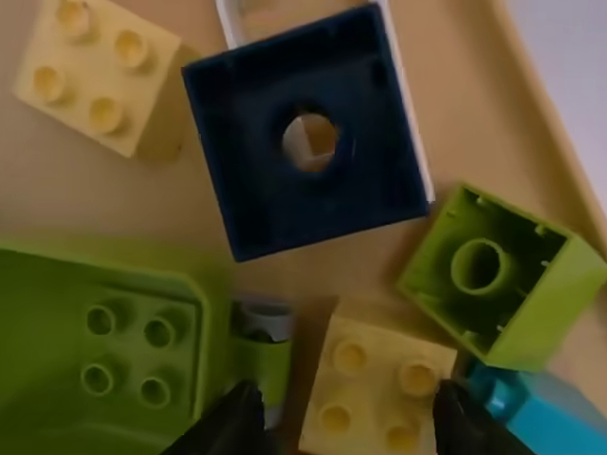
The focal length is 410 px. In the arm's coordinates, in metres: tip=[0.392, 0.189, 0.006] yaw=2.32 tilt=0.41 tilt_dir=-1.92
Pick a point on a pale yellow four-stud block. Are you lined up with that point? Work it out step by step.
Pale yellow four-stud block: at (377, 392)
Spot straight below the gripper: (352, 387)
Gap right in the picture: about 0.006 m
Gap up in the picture: about -0.001 m
Picture right, in the arm's axes = (cos(yaw), sin(yaw)) = (cos(2.32), sin(2.32)) = (-0.681, 0.732)
Picture up, in the arm's axes = (-sin(yaw), cos(yaw)) = (-0.732, -0.681)
Move = gap right * picture right + gap up * picture up = 0.006 * (-0.681, 0.732) + (-0.001) * (-0.732, -0.681) = (-0.003, 0.005) m
New position = tip + move = (0.392, 0.189) + (-0.003, 0.005) = (0.389, 0.194) m
Distance to move = sqrt((-0.003)^2 + 0.005^2) = 0.006 m
Lined up (within 0.02 m)? 0.006 < 0.02, so yes
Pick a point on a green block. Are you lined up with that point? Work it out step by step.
Green block: at (502, 272)
Spot straight below the gripper: (352, 387)
Gap right in the picture: about 0.034 m
Gap up in the picture: about 0.031 m
Picture right, in the arm's axes = (cos(yaw), sin(yaw)) = (cos(2.32), sin(2.32)) = (-0.681, 0.732)
Picture up, in the arm's axes = (-sin(yaw), cos(yaw)) = (-0.732, -0.681)
Move = gap right * picture right + gap up * picture up = 0.034 * (-0.681, 0.732) + 0.031 * (-0.732, -0.681) = (-0.046, 0.004) m
New position = tip + move = (0.392, 0.189) + (-0.046, 0.004) = (0.346, 0.193) m
Distance to move = sqrt((-0.046)^2 + 0.004^2) = 0.046 m
Lined up (within 0.02 m)? 0.046 >= 0.02, so no
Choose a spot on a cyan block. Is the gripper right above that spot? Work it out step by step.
Cyan block: at (565, 429)
Spot straight below the gripper: (352, 387)
Gap right in the picture: about 0.047 m
Gap up in the picture: about -0.002 m
Picture right, in the arm's axes = (cos(yaw), sin(yaw)) = (cos(2.32), sin(2.32)) = (-0.681, 0.732)
Picture up, in the arm's axes = (-sin(yaw), cos(yaw)) = (-0.732, -0.681)
Move = gap right * picture right + gap up * picture up = 0.047 * (-0.681, 0.732) + (-0.002) * (-0.732, -0.681) = (-0.031, 0.036) m
New position = tip + move = (0.392, 0.189) + (-0.031, 0.036) = (0.361, 0.225) m
Distance to move = sqrt((-0.031)^2 + 0.036^2) = 0.048 m
Lined up (within 0.02 m)? 0.048 >= 0.02, so no
